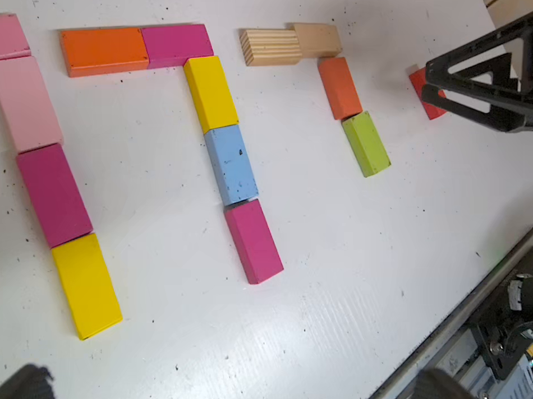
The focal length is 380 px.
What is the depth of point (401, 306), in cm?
37.7
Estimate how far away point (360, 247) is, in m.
0.370
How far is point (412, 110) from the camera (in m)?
0.458
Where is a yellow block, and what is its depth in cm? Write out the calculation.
Pixel: (86, 287)
Edges: (72, 241), (102, 331)
Apparent span = √((102 - 72)² + (331 - 241)²) = 95 px
True span ≈ 5.8 cm
Depth = focal length · true span / apparent span = 380 · 5.8 / 95 = 23.2 cm
